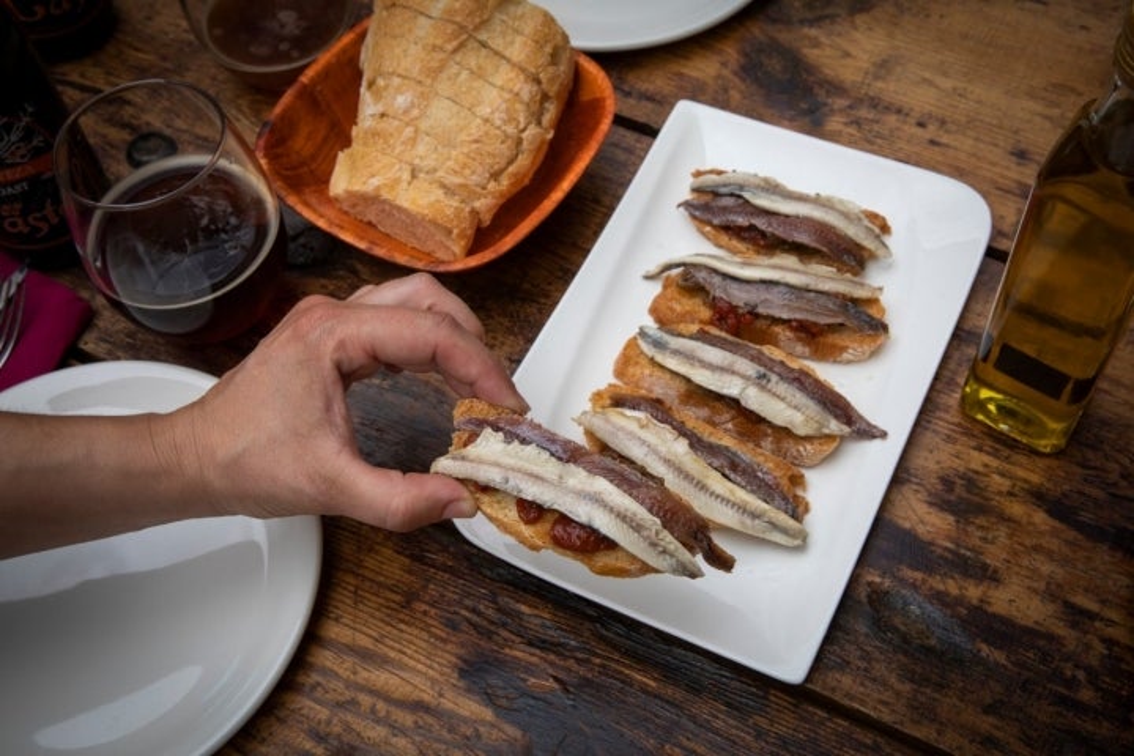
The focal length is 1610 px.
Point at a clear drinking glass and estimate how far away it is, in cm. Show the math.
Location: (169, 208)
Opposite edges: (103, 95), (238, 331)
Span in pixels = √((238 − 103)² + (331 − 95)²) = 272 px
Actual span ≈ 12.7 cm
Distance = focal length × actual span / span in pixels = 1610 × 12.7 / 272 = 75.2 cm
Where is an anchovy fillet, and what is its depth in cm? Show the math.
Location: (569, 496)
Opposite edges: (449, 452), (701, 572)
Span in pixels = √((701 − 449)² + (572 − 452)²) = 279 px
Actual span ≈ 11.2 cm
Distance = focal length × actual span / span in pixels = 1610 × 11.2 / 279 = 64.6 cm
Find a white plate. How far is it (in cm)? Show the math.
Location: (879, 386)
Opposite edges: (690, 641), (818, 140)
Span in pixels = √((818 − 690)² + (641 − 140)²) = 517 px
Actual span ≈ 24.4 cm
Distance = focal length × actual span / span in pixels = 1610 × 24.4 / 517 = 76.0 cm
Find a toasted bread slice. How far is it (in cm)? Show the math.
Location: (766, 328)
Opposite edges: (652, 303), (879, 347)
Span in pixels = √((879 − 652)² + (347 − 303)²) = 231 px
Actual span ≈ 11.0 cm
Distance = focal length × actual span / span in pixels = 1610 × 11.0 / 231 = 76.7 cm
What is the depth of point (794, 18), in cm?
90.3
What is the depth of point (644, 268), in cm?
79.6
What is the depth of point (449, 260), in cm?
77.9
